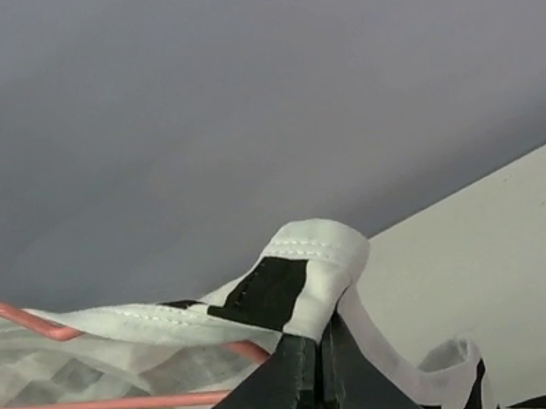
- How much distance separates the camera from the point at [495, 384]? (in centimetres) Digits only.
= 48.9
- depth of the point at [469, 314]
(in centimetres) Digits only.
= 54.8
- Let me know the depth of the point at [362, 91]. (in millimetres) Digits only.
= 599
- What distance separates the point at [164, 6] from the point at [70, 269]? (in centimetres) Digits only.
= 37.3
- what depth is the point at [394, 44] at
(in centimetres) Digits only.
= 56.7
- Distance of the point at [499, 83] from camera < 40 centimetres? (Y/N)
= N
